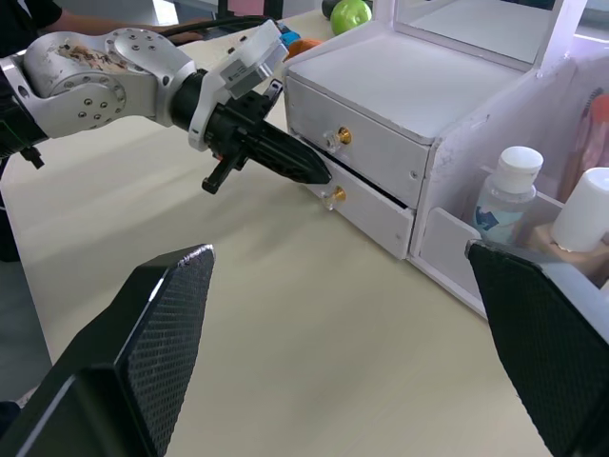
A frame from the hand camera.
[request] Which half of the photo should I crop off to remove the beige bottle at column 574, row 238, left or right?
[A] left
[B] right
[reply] B
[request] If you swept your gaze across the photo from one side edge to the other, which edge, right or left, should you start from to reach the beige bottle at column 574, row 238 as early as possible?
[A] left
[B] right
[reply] B
